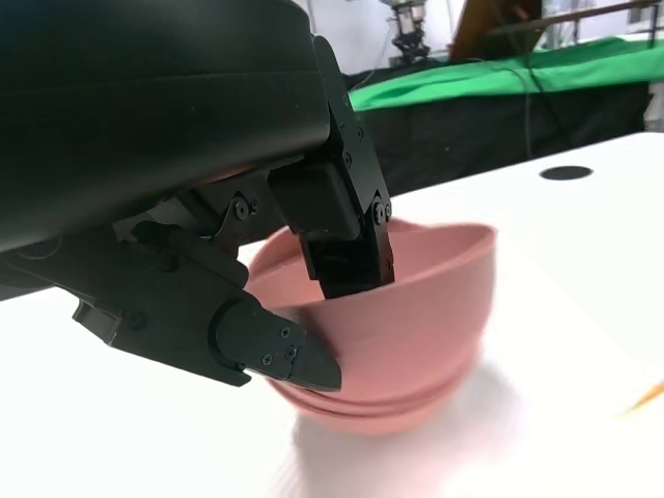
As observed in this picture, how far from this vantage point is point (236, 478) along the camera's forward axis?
0.194m

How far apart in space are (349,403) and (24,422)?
0.237 metres

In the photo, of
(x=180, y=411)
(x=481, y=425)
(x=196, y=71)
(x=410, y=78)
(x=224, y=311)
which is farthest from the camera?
(x=410, y=78)

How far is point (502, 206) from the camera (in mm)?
443

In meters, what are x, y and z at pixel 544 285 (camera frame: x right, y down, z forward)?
(0.147, 0.026, 0.291)

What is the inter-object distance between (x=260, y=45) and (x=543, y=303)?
261 mm

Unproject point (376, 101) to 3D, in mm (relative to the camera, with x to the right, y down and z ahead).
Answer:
(72, -275, 761)

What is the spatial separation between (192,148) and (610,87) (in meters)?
0.939

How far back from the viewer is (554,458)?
17.2 cm

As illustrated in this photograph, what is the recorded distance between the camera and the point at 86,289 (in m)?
0.077

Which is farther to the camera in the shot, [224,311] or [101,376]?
[101,376]

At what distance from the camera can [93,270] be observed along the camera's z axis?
7.8 centimetres

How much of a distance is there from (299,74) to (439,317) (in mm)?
98

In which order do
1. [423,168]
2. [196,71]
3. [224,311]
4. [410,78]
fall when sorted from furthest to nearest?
[410,78], [423,168], [224,311], [196,71]

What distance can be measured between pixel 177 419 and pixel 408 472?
0.452 ft

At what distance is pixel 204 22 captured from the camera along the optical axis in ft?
0.209

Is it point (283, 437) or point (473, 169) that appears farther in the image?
point (473, 169)

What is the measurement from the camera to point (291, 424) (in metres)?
0.219

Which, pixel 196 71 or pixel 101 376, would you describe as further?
pixel 101 376

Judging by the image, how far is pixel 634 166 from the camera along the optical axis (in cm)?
47.7

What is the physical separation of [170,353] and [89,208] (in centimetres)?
4.7

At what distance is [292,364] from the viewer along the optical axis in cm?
11.9

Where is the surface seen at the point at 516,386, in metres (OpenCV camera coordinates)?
(0.093, 0.071, 0.212)
